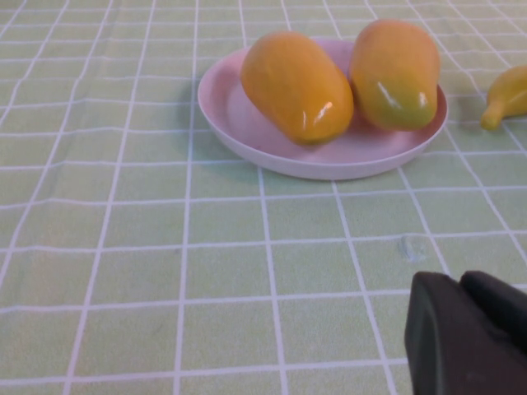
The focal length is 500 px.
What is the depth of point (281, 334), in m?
0.244
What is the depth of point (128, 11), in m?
0.549
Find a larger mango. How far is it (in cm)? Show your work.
Position in the image: (293, 82)
Endpoints: (268, 119), (329, 57)
Apparent size = sqrt((329 - 268)^2 + (119 - 57)^2) = 87 px
Real size ≈ 6.3 cm
Depth = focal length * real size / apparent size = 500 * 6.3 / 87 = 36.2 cm
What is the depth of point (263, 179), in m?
0.334
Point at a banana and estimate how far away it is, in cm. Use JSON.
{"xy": [507, 90], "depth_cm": 37.1}
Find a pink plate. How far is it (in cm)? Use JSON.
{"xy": [366, 151], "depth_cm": 35.4}
